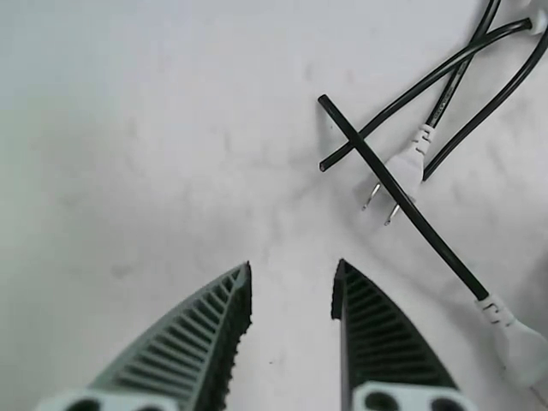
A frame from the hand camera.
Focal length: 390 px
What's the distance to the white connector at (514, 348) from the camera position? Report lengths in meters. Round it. 0.16
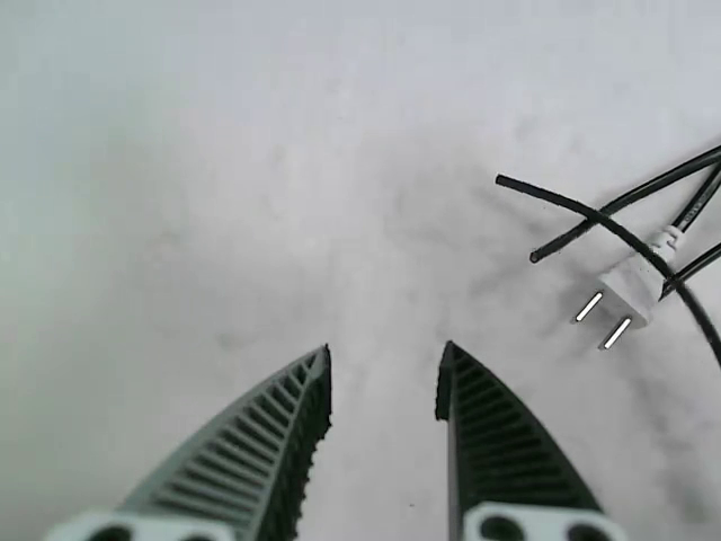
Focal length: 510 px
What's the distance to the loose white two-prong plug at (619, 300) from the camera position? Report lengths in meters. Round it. 0.16
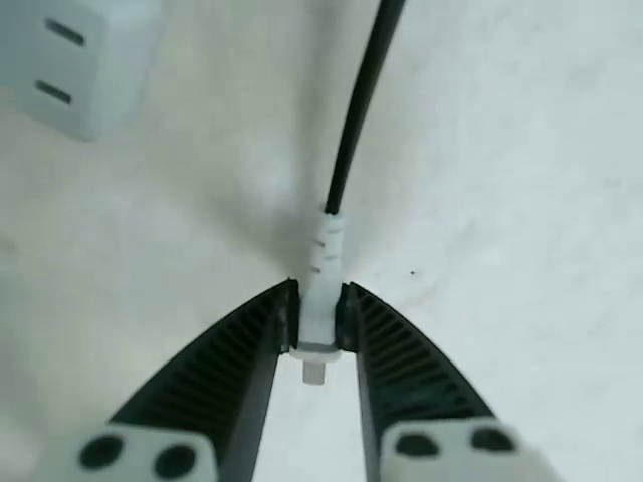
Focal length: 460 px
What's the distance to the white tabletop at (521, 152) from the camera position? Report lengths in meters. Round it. 0.11
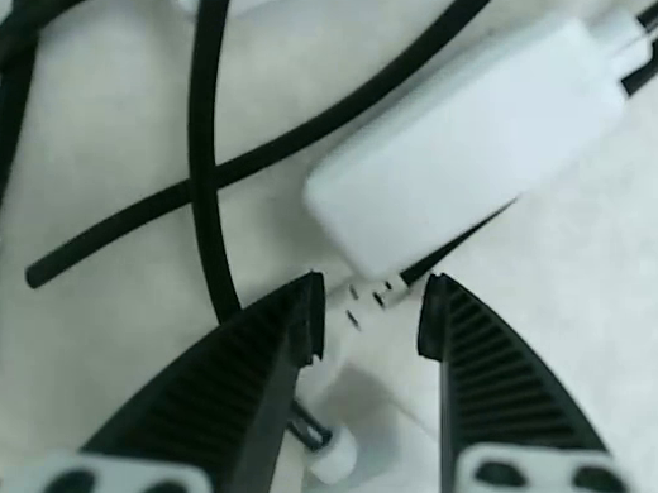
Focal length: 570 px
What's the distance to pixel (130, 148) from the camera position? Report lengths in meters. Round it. 0.12
